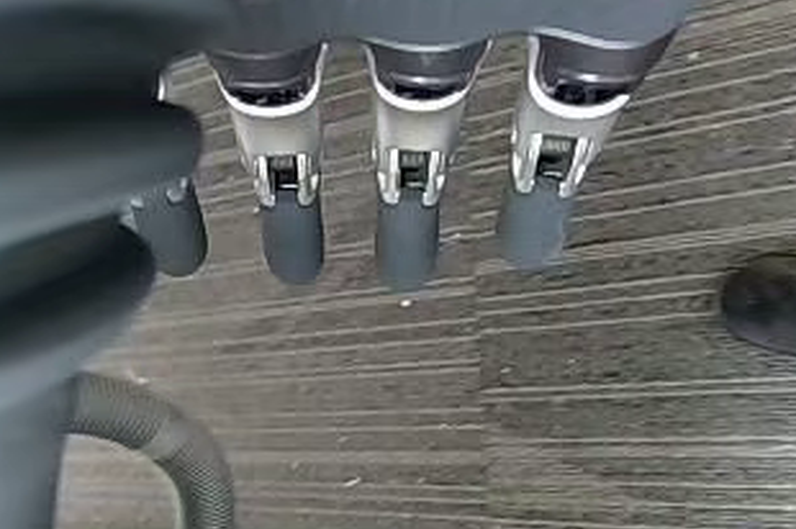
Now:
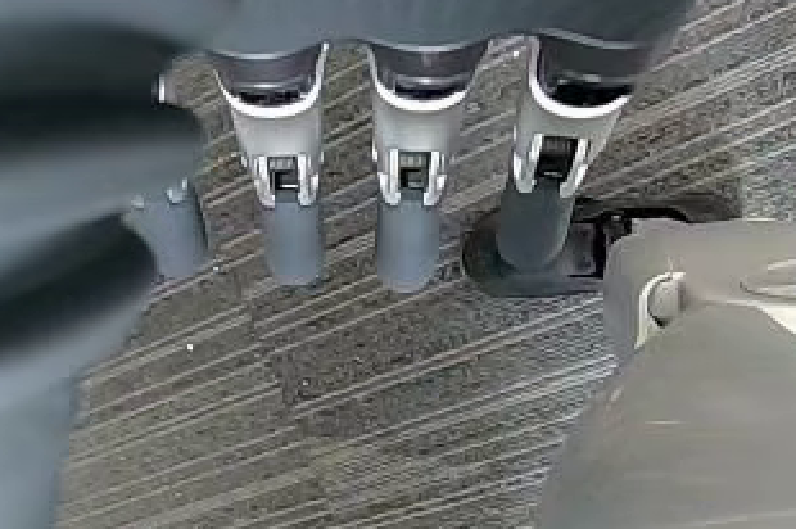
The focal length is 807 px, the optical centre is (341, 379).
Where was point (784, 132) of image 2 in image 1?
out of view
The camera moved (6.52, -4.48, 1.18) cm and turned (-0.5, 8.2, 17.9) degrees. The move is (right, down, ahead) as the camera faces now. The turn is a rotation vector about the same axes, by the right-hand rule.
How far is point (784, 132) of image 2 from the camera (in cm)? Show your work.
In image 1: out of view, so can't triangulate
Depth by eye ≈ 54.0 cm
